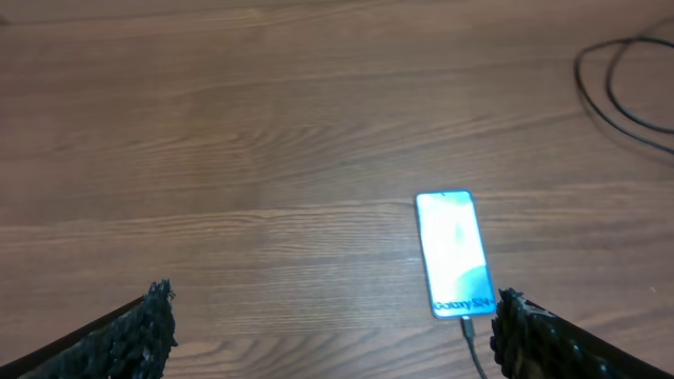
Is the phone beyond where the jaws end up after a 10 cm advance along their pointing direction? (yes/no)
yes
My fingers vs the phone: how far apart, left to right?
14.9 cm to the right
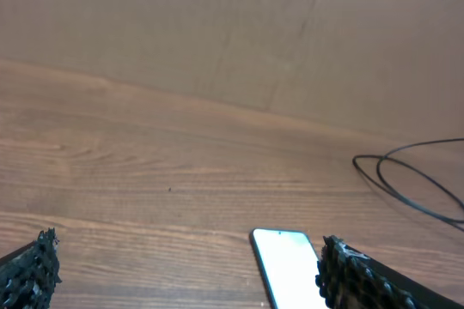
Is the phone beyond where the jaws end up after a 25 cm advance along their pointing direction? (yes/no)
no
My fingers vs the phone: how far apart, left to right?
10.6 cm to the right
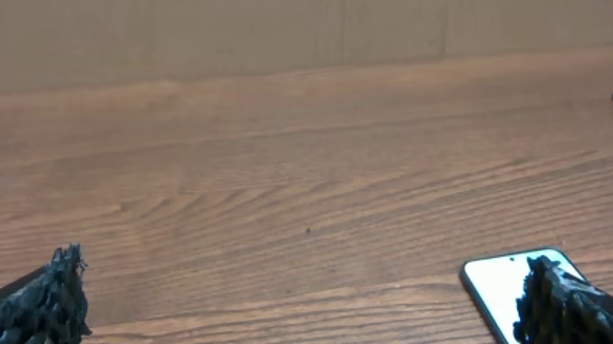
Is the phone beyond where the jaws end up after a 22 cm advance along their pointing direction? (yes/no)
no
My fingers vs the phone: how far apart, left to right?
12.3 cm to the right
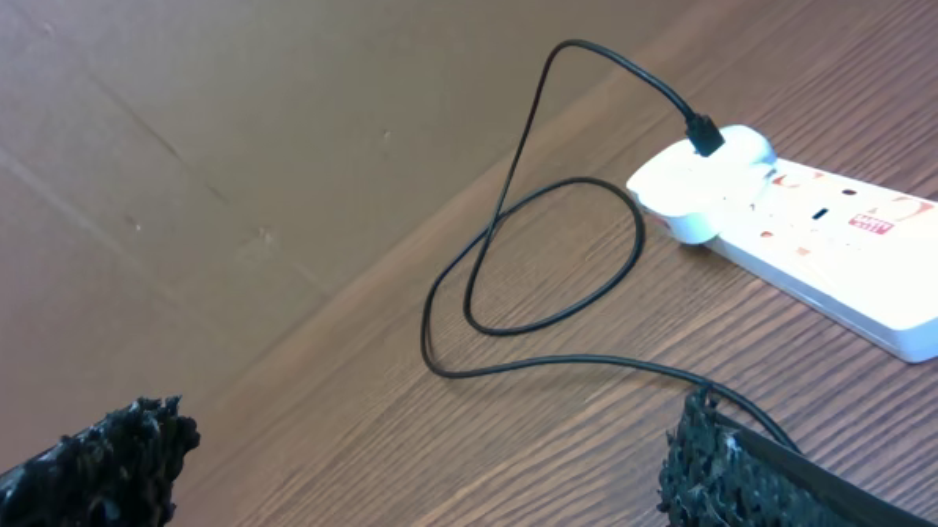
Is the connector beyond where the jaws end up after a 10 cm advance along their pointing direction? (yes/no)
yes
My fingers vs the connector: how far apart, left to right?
14.7 cm to the right
